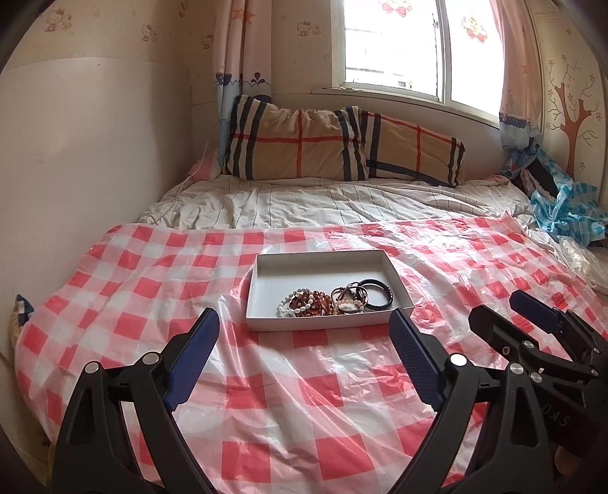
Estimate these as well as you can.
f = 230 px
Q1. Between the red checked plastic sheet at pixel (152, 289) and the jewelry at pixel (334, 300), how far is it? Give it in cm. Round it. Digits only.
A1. 38

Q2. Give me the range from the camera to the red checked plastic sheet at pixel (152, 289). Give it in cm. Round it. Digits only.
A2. 42

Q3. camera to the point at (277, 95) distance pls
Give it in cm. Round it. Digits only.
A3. 100

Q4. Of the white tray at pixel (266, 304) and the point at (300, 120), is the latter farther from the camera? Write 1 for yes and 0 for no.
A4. 1

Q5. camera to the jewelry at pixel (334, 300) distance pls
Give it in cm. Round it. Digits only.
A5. 43

